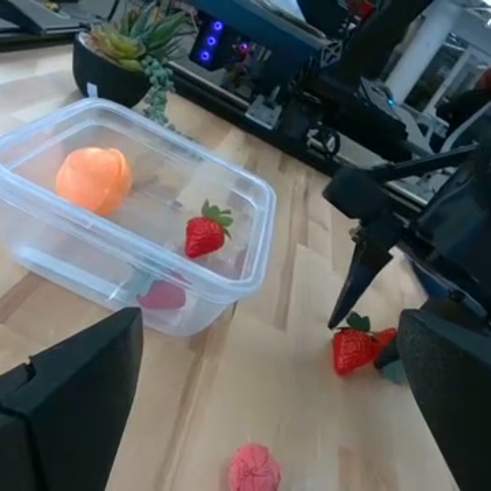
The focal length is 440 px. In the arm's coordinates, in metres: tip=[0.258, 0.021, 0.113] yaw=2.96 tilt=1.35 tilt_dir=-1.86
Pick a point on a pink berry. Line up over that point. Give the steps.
Pink berry: pixel (255, 468)
Going straight down, the gripper lands: below the image
Error right in the image ≈ 0.060 m
Error up in the image ≈ 0.042 m
Image right, in the arm's axes = (cos(yaw), sin(yaw)) = (cos(2.96), sin(2.96)) = (-0.984, 0.181)
Image up, in the arm's axes = (-sin(yaw), cos(yaw)) = (-0.181, -0.984)
Move = error right × image right + error up × image up = 0.060 × (-0.984, 0.181) + 0.042 × (-0.181, -0.984) = (-0.067, -0.030) m
Goal = tip + move = (0.258, 0.021) + (-0.067, -0.030) = (0.191, -0.009) m
Length of the move = √((-0.067)² + (-0.030)²) = 0.073 m
Already lined up (within 0.02 m)? 0.073 ≥ 0.02, so no
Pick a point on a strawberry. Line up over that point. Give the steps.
Strawberry: pixel (205, 232)
Going straight down, the gripper lands: below the image
Error right in the image ≈ 0.014 m
Error up in the image ≈ 0.203 m
Image right, in the arm's axes = (cos(yaw), sin(yaw)) = (cos(2.96), sin(2.96)) = (-0.984, 0.181)
Image up, in the arm's axes = (-sin(yaw), cos(yaw)) = (-0.181, -0.984)
Move = error right × image right + error up × image up = 0.014 × (-0.984, 0.181) + 0.203 × (-0.181, -0.984) = (-0.051, -0.197) m
Goal = tip + move = (0.258, 0.021) + (-0.051, -0.197) = (0.207, -0.176) m
Length of the move = √((-0.051)² + (-0.197)²) = 0.203 m
Already lined up (within 0.02 m)? 0.203 ≥ 0.02, so no
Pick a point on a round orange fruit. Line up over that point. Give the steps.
Round orange fruit: pixel (94, 179)
Going straight down, the gripper lands: below the image
Error right in the image ≈ -0.075 m
Error up in the image ≈ 0.208 m
Image right, in the arm's axes = (cos(yaw), sin(yaw)) = (cos(2.96), sin(2.96)) = (-0.984, 0.181)
Image up, in the arm's axes = (-sin(yaw), cos(yaw)) = (-0.181, -0.984)
Move = error right × image right + error up × image up = -0.075 × (-0.984, 0.181) + 0.208 × (-0.181, -0.984) = (0.036, -0.218) m
Goal = tip + move = (0.258, 0.021) + (0.036, -0.218) = (0.294, -0.197) m
Length of the move = √(0.036² + (-0.218)²) = 0.221 m
Already lined up (within 0.02 m)? 0.221 ≥ 0.02, so no
